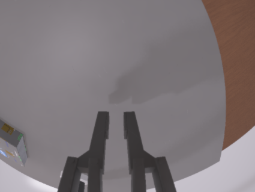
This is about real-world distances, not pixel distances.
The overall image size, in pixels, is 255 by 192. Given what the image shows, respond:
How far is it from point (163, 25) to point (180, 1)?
2.7cm

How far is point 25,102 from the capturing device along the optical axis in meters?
0.12

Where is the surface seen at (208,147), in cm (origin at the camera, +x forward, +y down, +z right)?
(23.0, 12.4, 19.8)

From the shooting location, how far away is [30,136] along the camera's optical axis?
0.16 m

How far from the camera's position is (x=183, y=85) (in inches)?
4.69

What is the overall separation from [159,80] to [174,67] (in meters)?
0.02

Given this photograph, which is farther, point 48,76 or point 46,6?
point 48,76

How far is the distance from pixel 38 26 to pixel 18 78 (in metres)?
0.07

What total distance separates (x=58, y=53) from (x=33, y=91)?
6.2 cm

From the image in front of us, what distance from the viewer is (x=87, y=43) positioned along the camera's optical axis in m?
0.09

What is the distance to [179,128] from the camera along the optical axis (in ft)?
0.54

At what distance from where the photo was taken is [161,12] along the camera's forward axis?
7.7 centimetres

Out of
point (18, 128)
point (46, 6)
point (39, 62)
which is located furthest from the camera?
point (18, 128)

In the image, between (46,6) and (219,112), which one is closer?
(46,6)

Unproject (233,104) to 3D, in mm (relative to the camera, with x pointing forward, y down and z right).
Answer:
(1528, 170, 1837)

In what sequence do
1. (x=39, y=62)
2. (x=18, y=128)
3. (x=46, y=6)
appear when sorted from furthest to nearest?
(x=18, y=128)
(x=39, y=62)
(x=46, y=6)

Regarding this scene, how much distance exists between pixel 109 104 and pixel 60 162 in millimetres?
227

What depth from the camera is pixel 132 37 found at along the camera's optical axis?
0.09m

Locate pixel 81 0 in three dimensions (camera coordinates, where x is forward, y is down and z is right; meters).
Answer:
(0.066, -0.073, -0.034)

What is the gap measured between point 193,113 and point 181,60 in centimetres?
8.3

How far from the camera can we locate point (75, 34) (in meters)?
0.08

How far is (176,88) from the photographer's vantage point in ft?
0.40
